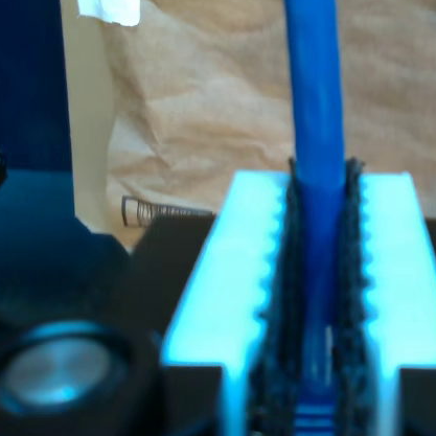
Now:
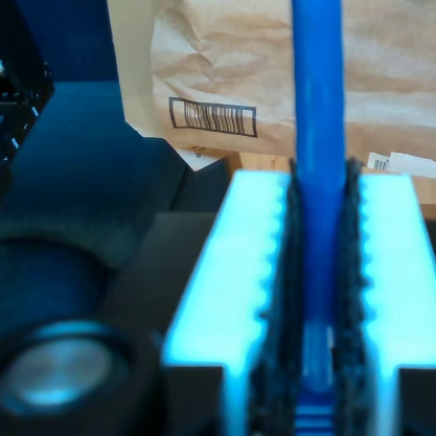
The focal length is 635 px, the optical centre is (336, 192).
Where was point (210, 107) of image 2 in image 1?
[165, 208]
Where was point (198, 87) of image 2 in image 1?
[153, 188]
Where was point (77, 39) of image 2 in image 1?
[36, 129]
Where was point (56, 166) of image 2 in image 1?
[7, 243]
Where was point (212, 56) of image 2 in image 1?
[171, 160]
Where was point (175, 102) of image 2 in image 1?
[128, 202]
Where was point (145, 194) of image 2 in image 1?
[97, 278]
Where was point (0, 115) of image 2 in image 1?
out of view
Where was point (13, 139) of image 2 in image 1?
out of view
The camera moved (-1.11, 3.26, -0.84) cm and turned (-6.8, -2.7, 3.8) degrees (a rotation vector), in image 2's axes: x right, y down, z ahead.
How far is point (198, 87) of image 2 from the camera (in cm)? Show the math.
Match in image 1: (153, 188)
Lens distortion: small
Corrected for the turn = (153, 188) rotated by (6.8, 2.7, -3.8) degrees = (182, 124)
Shift in y = 124 - 87 = 37 px
Pixels from centre = 124 - 192 = -68 px
Depth = (focal length × move down - pixels from centre × move ahead) / shift = (635 × 3.26 - (-68) × (-0.84)) / 37 = (2070.1 - 57.12) / 37 = 2012.98 / 37 = 54.4 cm
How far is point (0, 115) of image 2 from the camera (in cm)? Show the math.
Match in image 1: out of view, so can't triangulate
Depth ≈ 60.8 cm
